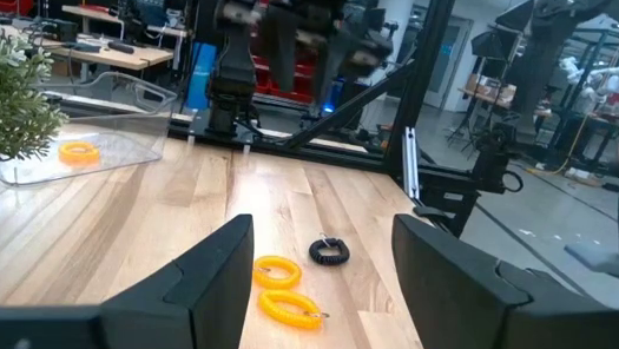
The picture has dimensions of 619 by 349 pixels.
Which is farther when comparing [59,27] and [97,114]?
[59,27]

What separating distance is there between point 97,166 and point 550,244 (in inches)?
137.59

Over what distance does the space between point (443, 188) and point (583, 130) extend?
4.47 meters

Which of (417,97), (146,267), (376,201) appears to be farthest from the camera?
(417,97)

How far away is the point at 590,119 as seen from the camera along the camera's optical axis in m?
4.31

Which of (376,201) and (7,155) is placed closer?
(7,155)

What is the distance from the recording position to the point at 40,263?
335mm

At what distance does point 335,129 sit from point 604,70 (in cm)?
452.5

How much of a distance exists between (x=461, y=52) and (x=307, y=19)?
172.79 inches

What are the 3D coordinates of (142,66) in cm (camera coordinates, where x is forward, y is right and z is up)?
(184.2, -83.3, 53.7)

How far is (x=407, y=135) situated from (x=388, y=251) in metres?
0.35

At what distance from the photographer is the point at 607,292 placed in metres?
2.58

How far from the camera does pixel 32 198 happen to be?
42.4cm

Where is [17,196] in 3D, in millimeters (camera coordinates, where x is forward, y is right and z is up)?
(422, -338, -25)

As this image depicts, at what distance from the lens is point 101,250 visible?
1.223 ft

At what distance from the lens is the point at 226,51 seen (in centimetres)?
67.3

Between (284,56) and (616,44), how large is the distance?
504.5 cm

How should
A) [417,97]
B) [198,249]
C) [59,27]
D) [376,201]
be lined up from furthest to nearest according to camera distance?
1. [59,27]
2. [417,97]
3. [376,201]
4. [198,249]

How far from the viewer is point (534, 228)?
342.7 cm

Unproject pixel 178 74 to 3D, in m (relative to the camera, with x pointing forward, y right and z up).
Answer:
(3.524, -1.238, 0.941)

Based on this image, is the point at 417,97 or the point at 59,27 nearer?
the point at 417,97

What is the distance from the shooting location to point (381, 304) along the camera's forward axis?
1.332ft

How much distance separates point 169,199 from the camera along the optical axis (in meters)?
0.51
